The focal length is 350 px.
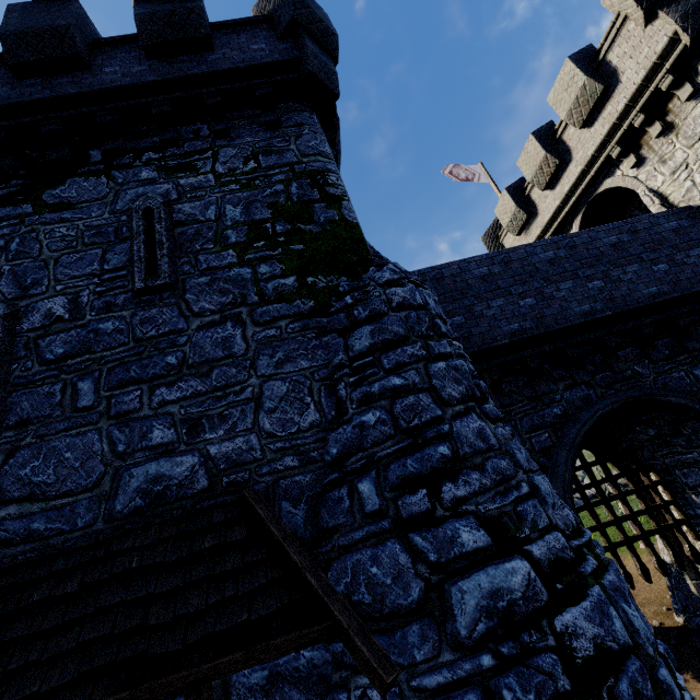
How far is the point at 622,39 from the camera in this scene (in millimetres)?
10078

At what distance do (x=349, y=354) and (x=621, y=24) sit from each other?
13.2m

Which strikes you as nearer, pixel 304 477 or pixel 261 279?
pixel 304 477

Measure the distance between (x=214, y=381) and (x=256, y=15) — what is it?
867 centimetres

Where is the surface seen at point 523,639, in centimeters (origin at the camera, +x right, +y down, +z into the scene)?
(148, 247, 298)

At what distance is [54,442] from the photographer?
14.4 feet

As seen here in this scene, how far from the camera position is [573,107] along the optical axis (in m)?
11.6

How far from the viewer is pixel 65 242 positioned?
18.9 feet

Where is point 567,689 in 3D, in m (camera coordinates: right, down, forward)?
(1.74, 2.72, 2.81)

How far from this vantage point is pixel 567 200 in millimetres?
13469

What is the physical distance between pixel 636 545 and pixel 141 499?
27145mm

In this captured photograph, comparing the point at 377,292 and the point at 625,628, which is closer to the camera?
the point at 625,628

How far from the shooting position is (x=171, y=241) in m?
5.71

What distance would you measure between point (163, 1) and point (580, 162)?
13.1 m

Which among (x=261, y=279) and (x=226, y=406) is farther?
(x=261, y=279)

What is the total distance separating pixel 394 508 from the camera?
3719 millimetres

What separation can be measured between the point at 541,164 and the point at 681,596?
16.1 meters

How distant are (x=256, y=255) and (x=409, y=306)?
8.49 feet

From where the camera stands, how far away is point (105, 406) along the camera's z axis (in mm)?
4590

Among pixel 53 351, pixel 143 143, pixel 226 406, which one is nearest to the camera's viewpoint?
pixel 226 406

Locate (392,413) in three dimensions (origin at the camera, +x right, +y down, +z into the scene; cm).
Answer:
(52, 78, 429)

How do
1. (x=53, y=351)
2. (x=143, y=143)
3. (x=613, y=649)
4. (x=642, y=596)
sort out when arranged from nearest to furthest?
1. (x=613, y=649)
2. (x=53, y=351)
3. (x=143, y=143)
4. (x=642, y=596)

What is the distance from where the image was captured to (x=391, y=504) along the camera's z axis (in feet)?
12.2
